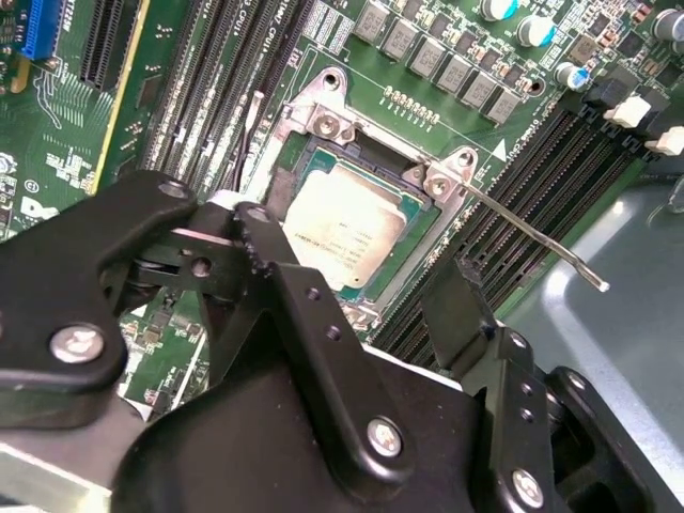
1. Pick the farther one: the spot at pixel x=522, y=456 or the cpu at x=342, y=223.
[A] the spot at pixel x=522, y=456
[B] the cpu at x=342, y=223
B
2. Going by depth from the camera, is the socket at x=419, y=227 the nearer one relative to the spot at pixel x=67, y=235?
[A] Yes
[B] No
B
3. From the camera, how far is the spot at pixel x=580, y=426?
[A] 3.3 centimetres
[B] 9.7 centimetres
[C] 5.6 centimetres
B
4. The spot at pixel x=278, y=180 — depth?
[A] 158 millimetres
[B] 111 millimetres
A
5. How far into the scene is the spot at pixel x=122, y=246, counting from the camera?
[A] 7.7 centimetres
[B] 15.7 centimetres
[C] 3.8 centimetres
A
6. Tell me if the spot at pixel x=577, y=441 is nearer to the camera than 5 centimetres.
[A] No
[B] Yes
A
